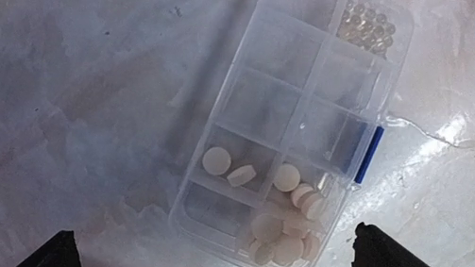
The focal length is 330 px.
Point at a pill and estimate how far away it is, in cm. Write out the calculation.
Position in the image: (216, 159)
Edges: (206, 171), (226, 151)
Size in pixels = √((226 - 206)² + (171 - 151)²) = 28 px
Real size ≈ 1.3 cm
Distance = focal length · real size / size in pixels = 330 · 1.3 / 28 = 15.3 cm
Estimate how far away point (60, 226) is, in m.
0.16
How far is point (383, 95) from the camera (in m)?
0.14
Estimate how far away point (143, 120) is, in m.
0.15
